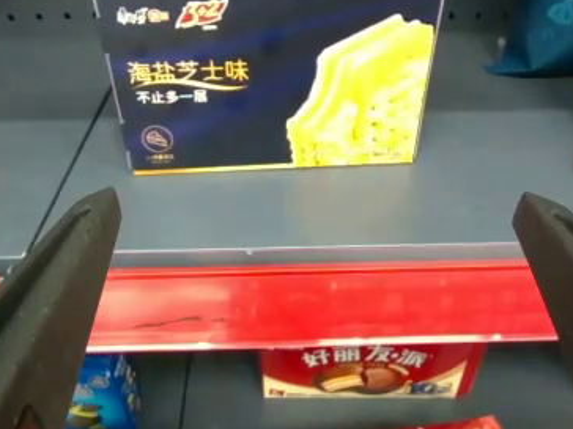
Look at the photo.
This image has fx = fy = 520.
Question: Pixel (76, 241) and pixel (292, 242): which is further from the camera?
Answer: pixel (292, 242)

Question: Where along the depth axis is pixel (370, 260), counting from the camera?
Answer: about 25.1 cm

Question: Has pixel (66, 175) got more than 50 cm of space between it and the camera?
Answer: no

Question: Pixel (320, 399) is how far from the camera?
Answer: about 60.6 cm

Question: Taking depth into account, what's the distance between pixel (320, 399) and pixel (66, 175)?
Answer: about 42.6 cm

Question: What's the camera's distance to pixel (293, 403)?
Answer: about 60.2 cm

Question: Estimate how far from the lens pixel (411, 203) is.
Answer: about 27.8 cm

